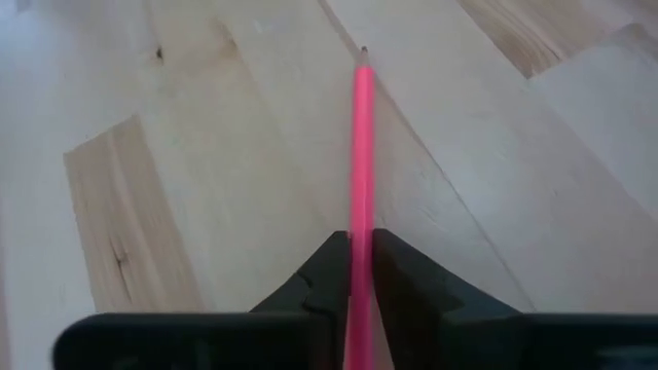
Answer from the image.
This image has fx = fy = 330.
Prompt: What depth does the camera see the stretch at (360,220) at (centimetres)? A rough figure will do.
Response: Approx. 10 centimetres.

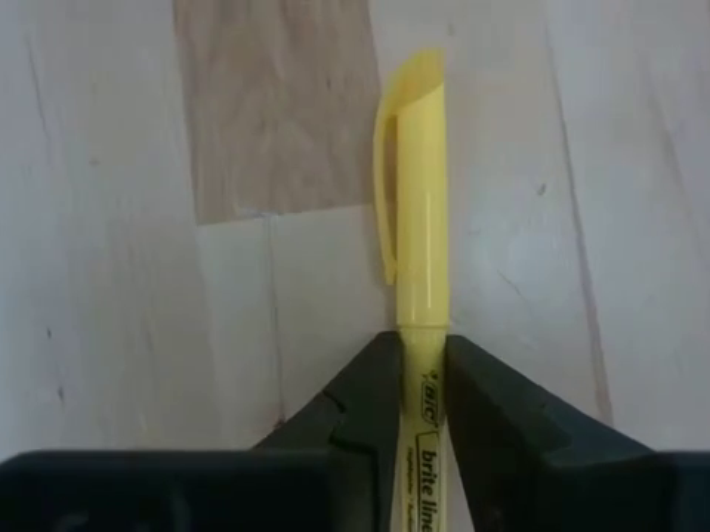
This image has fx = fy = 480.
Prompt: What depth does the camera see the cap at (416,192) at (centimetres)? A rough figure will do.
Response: Approx. 10 centimetres.

